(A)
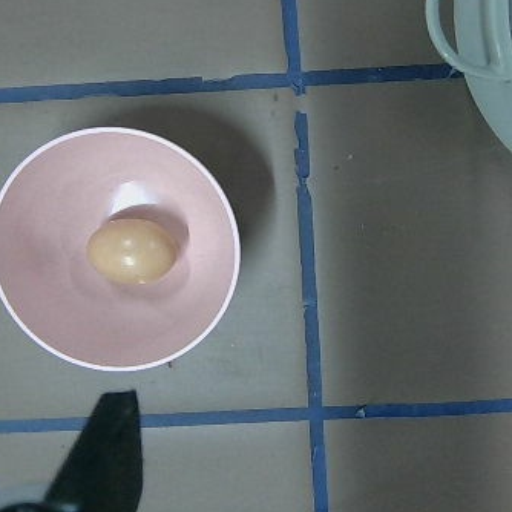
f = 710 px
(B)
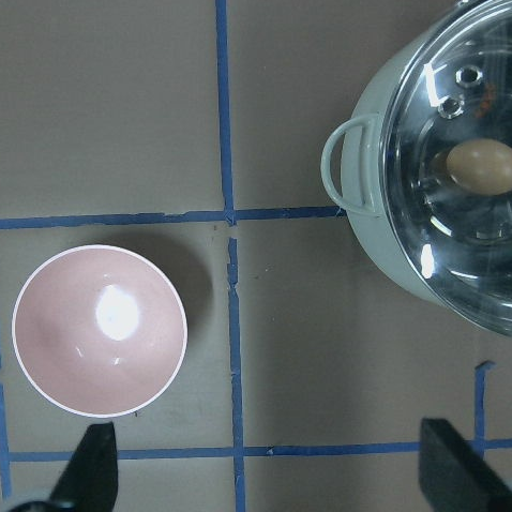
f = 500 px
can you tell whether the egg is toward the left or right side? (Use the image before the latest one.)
left
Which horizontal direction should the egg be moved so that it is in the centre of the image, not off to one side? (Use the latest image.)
left
